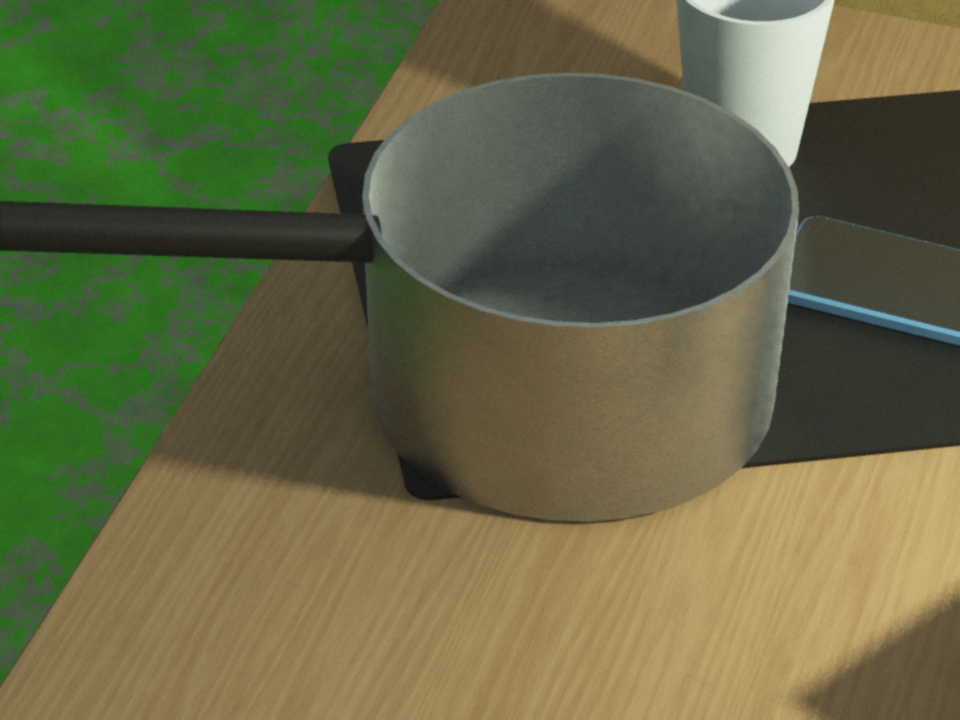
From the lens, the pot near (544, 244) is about 5.2ft away.
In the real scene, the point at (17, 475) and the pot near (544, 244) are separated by 3.3ft, point to point.
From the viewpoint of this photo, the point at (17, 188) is 9.2ft away.
